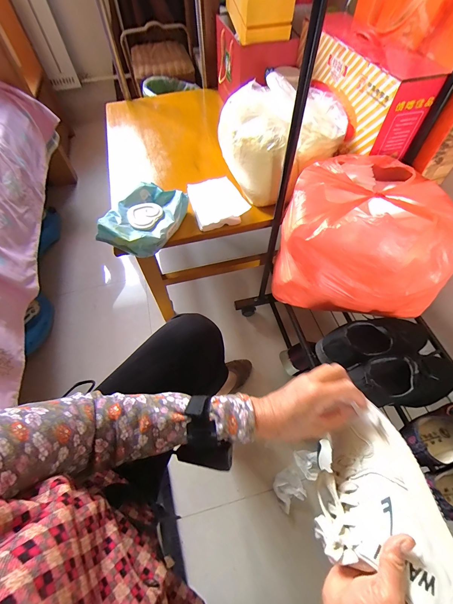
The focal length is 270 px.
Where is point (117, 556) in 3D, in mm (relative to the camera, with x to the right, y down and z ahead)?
(-95, 222, 233)

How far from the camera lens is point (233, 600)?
1.981ft

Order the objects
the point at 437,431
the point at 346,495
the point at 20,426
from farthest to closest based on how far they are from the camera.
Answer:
the point at 437,431
the point at 346,495
the point at 20,426

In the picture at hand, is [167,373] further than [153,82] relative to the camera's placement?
No

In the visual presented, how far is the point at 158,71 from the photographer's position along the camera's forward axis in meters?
1.156

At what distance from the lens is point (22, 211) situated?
829 millimetres

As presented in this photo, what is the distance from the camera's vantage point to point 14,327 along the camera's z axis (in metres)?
0.687

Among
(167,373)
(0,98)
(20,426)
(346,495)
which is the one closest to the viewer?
(20,426)

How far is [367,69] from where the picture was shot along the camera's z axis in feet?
1.739

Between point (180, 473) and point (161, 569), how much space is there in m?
0.548

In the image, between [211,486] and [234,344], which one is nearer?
[211,486]

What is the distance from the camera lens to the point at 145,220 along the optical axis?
597 millimetres

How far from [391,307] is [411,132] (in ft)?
1.204

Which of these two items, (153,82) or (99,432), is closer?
(99,432)

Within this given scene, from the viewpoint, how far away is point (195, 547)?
2.164ft

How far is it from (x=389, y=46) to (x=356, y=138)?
195 mm

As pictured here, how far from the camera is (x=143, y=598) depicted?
0.220 m

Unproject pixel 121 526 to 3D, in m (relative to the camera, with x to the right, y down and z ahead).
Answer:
(-0.113, 0.241, 0.289)

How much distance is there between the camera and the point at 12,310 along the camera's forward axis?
0.682m

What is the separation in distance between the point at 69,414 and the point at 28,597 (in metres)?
0.165

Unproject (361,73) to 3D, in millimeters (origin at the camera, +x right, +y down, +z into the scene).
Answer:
(276, -465, 546)

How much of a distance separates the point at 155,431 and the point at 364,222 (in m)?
0.428

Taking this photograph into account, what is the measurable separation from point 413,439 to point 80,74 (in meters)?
1.946
